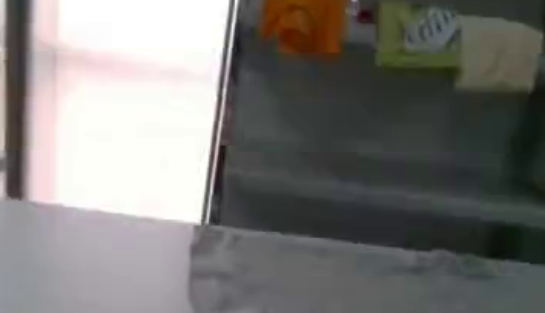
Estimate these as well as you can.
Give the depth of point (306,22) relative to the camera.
44.2 inches
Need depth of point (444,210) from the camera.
49.5 inches
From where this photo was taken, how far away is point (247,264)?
21.9 inches
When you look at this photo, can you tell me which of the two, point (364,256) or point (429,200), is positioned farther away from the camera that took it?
Point (429,200)
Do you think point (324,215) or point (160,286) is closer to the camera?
Point (160,286)
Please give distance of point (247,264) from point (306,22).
27.6 inches
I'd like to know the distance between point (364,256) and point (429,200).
26.1 inches
